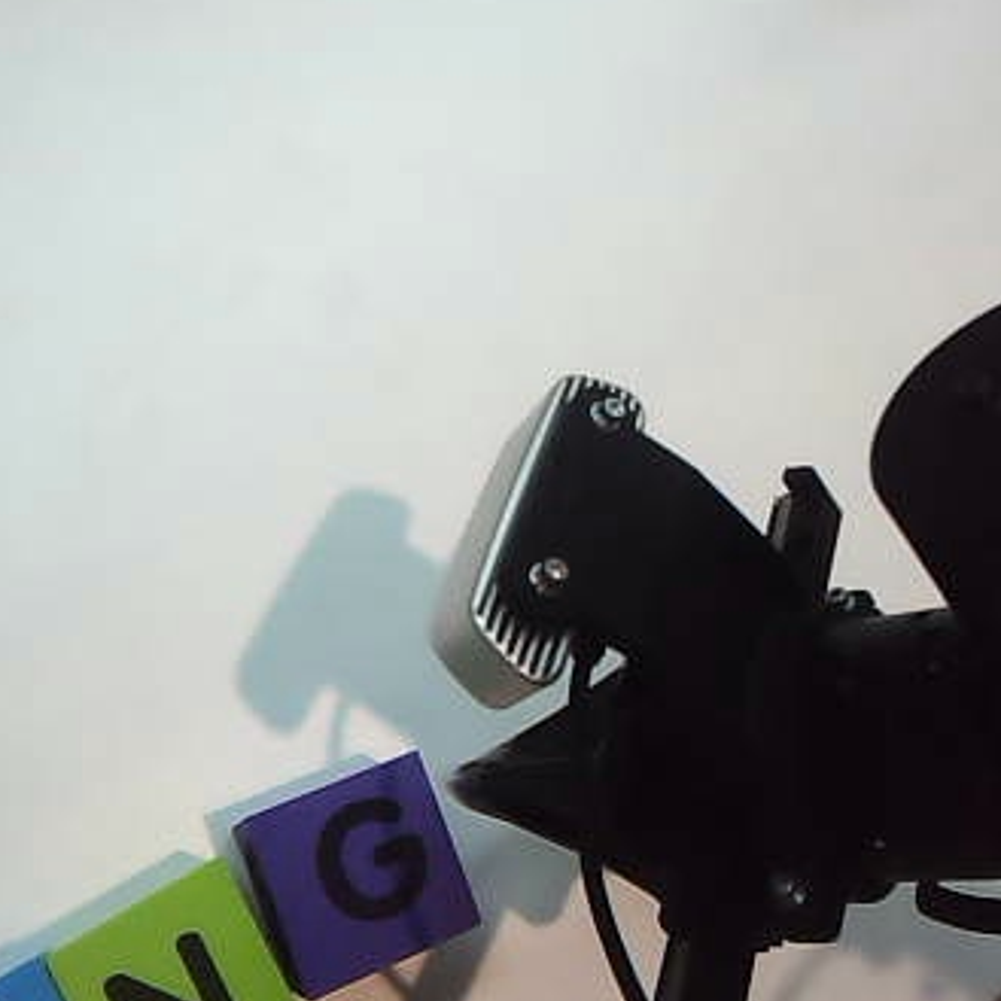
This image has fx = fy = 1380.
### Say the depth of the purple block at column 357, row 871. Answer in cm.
36.9

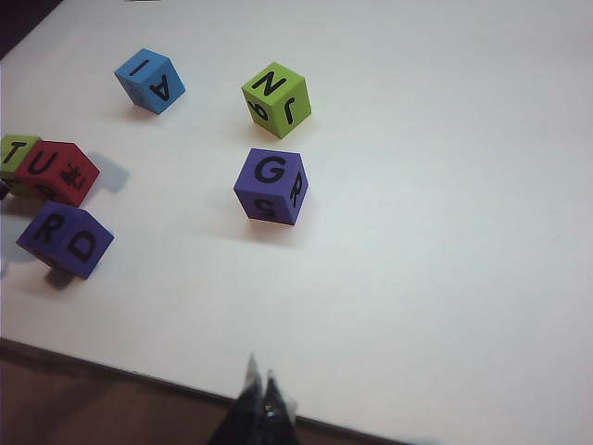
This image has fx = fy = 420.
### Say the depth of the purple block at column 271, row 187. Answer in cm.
38.1

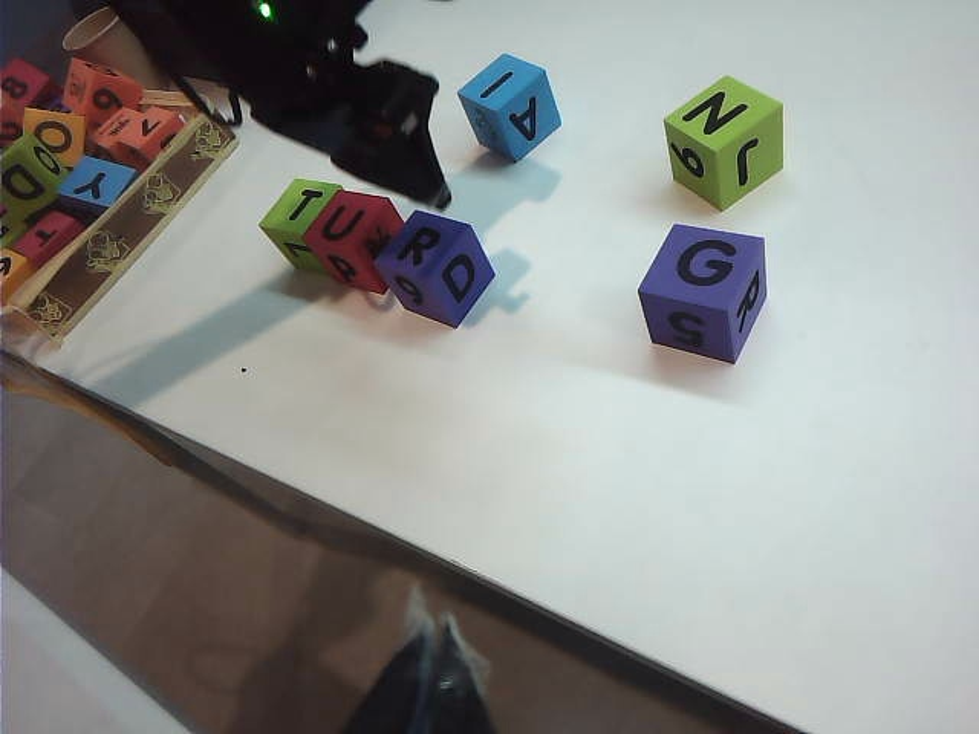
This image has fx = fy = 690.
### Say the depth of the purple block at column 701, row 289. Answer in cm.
36.5

